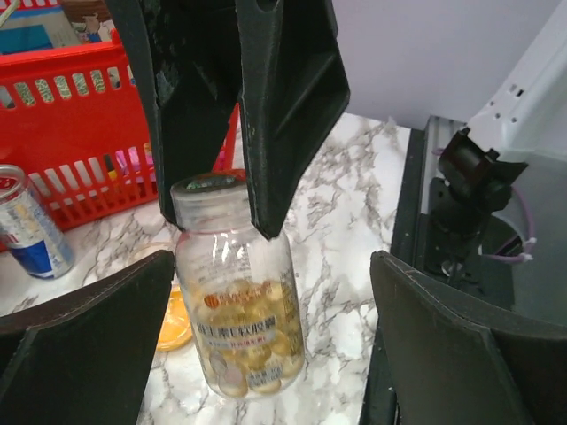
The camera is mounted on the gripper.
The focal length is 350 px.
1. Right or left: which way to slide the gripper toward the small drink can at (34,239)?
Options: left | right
left
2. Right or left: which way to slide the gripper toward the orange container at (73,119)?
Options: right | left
left
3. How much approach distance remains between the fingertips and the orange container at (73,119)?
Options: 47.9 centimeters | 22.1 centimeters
22.1 centimeters
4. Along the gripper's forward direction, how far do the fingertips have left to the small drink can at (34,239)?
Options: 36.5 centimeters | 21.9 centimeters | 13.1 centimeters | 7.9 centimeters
13.1 centimeters
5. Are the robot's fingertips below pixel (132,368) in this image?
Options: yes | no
no
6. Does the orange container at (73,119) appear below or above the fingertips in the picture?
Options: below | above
above
